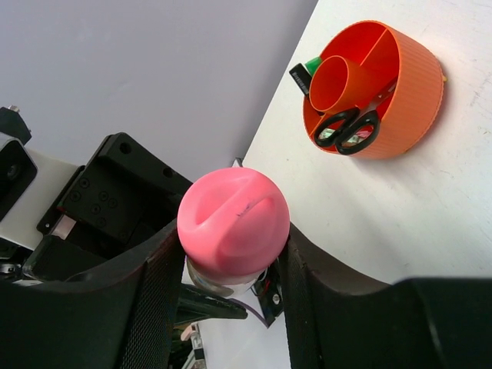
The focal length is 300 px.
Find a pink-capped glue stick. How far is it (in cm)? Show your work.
Position in the image: (233, 213)
Opposite edges: (182, 245), (288, 215)
Size in the image = √((288 − 182)² + (245 − 215)²) = 110 px
Actual size ≈ 4.2 cm
Distance from the camera = focal length × actual size / size in the image = 300 × 4.2 / 110 = 11.5 cm
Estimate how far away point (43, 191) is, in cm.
18.2
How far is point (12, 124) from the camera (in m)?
0.15
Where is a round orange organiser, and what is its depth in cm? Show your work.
Position in the image: (370, 55)
Opposite edges: (321, 62), (425, 132)
Size in the image = √((425 − 321)² + (132 − 62)²) = 125 px
Actual size ≈ 14.0 cm
Distance from the camera = focal length × actual size / size in the image = 300 × 14.0 / 125 = 33.6 cm
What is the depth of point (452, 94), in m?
0.33
